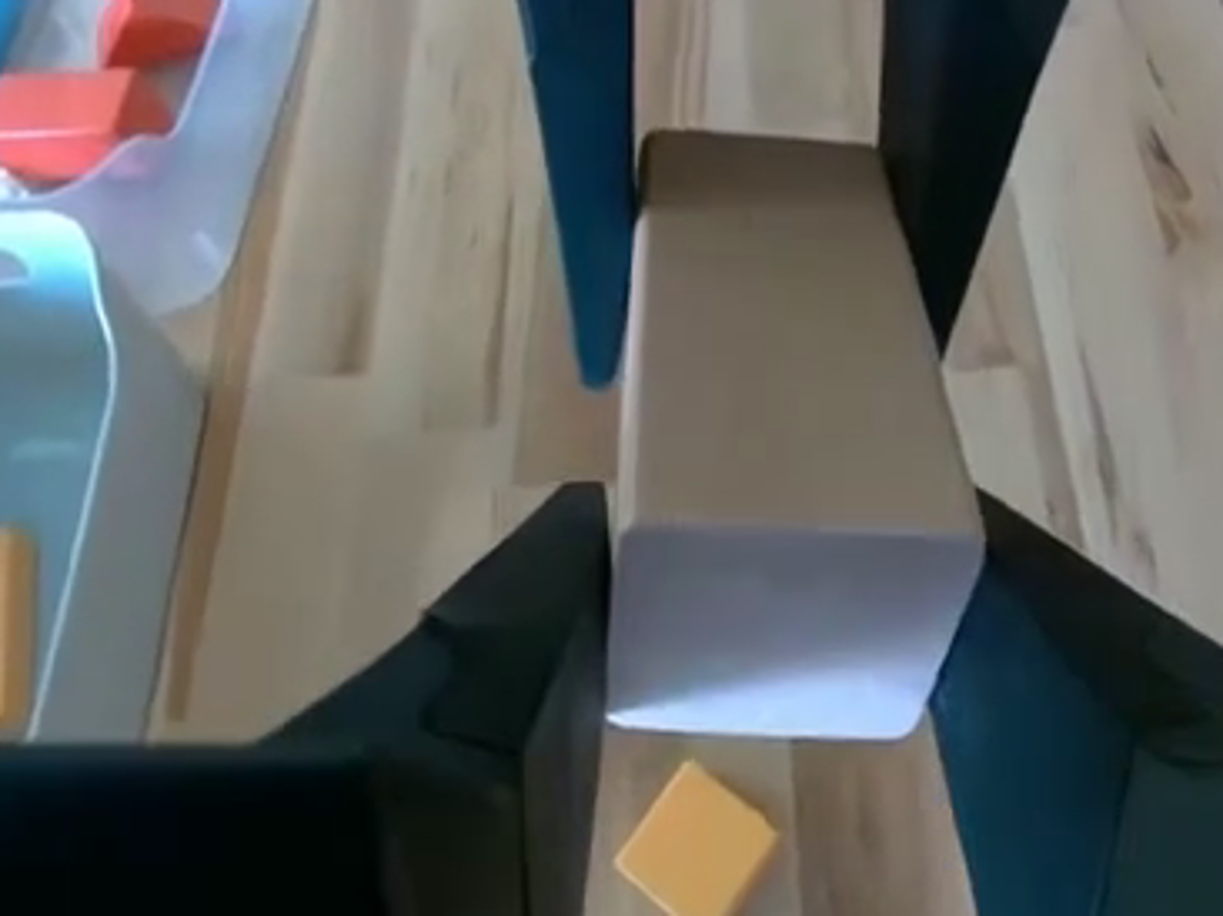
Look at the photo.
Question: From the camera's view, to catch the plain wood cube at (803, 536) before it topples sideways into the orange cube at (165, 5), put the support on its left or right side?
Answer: left

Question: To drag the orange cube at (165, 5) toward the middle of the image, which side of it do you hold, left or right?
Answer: right

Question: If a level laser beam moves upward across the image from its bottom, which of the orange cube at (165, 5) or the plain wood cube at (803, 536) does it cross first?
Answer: the plain wood cube

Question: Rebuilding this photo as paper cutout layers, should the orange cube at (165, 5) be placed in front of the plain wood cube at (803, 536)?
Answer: no

